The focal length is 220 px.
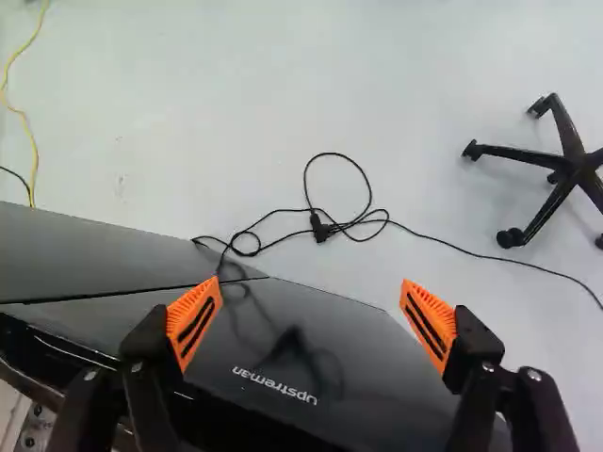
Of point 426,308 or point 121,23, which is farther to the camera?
point 121,23

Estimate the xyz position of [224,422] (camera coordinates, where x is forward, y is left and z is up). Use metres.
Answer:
(0.139, 0.053, -0.117)

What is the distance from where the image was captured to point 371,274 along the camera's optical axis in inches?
35.61

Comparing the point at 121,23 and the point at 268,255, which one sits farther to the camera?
the point at 121,23

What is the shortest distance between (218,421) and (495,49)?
5.113ft

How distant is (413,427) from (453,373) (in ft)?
0.286

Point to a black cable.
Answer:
[330, 227]

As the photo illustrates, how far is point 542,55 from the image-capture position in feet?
3.119

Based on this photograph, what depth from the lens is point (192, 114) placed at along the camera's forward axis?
1.130 m

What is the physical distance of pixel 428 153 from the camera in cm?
95.0

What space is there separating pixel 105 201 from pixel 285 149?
3.129 feet

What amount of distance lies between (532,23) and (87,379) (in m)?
1.787

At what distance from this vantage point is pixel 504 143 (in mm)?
916

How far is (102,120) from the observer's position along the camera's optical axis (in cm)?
120.0

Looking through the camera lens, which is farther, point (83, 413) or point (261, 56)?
point (261, 56)

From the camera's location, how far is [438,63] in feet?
3.294

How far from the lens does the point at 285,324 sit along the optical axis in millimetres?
322

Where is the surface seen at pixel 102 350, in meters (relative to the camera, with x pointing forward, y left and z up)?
(0.159, 0.151, -0.084)
